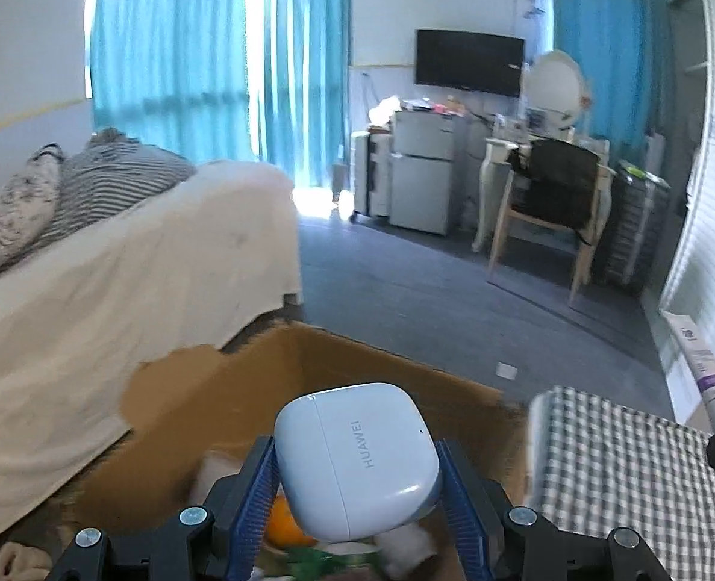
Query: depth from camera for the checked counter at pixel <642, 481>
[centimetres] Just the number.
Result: 28.6
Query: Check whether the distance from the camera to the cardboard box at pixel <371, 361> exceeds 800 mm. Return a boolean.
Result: false
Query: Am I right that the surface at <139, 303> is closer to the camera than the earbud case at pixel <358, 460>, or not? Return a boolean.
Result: false
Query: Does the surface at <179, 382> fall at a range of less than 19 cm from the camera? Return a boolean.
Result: false
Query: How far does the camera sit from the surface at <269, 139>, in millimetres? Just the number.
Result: 3189
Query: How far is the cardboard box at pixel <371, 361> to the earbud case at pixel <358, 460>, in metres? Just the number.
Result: 0.234
